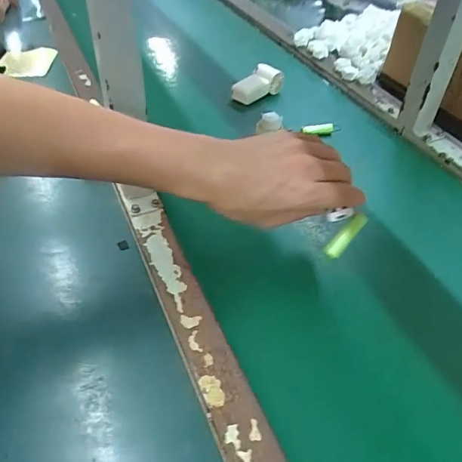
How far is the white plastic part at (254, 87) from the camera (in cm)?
73.0
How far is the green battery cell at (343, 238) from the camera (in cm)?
42.2
